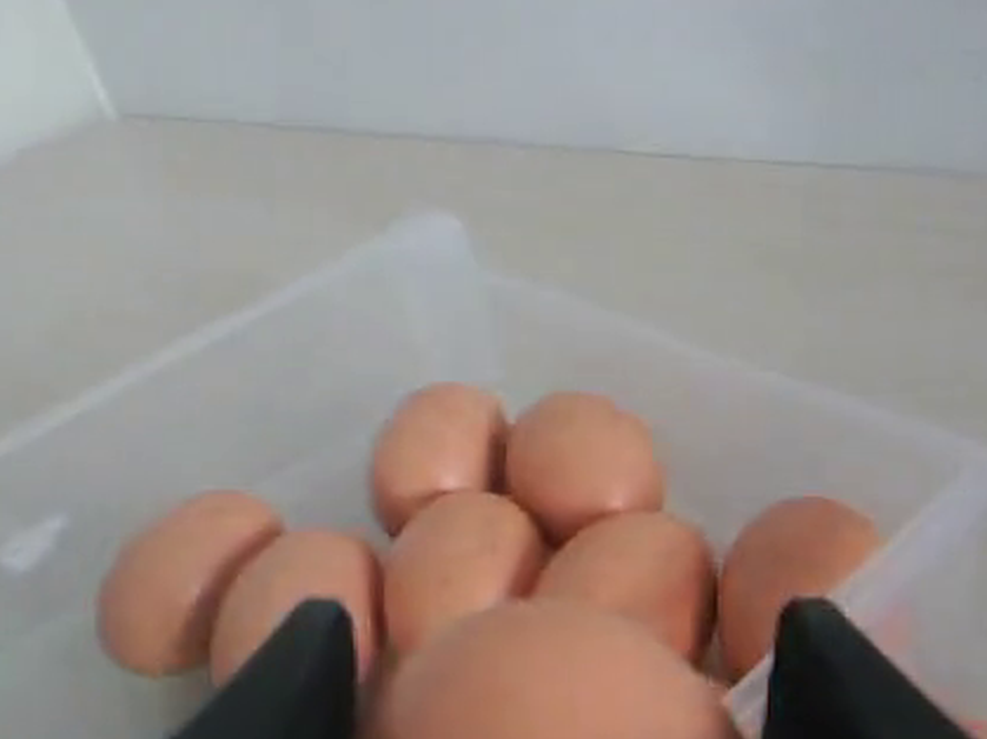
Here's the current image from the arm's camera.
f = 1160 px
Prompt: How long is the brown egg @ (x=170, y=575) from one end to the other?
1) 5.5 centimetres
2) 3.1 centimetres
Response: 1)

